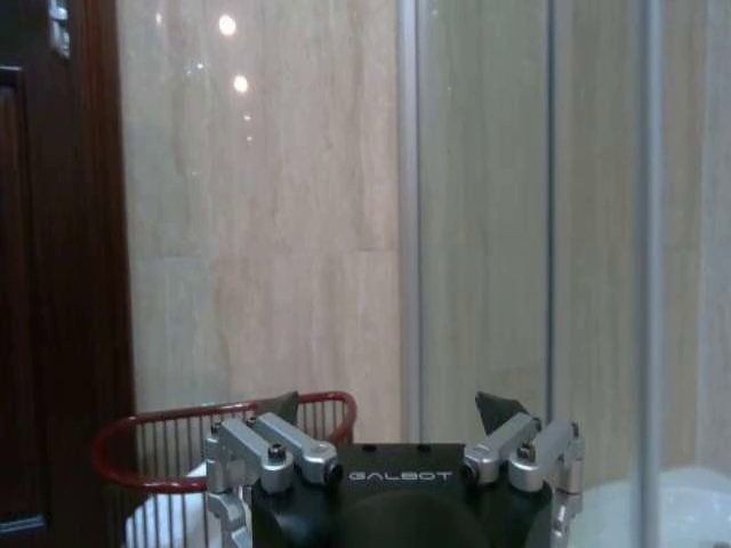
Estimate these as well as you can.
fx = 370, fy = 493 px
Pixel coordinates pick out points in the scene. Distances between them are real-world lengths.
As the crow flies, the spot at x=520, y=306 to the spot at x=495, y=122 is 190 mm.
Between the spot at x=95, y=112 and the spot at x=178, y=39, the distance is 165 mm.
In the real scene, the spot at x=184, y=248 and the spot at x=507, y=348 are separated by 551 mm, point to point.
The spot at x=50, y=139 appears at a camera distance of 688 mm.
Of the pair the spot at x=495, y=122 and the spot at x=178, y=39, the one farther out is the spot at x=178, y=39.
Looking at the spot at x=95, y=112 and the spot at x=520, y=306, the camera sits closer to the spot at x=520, y=306.
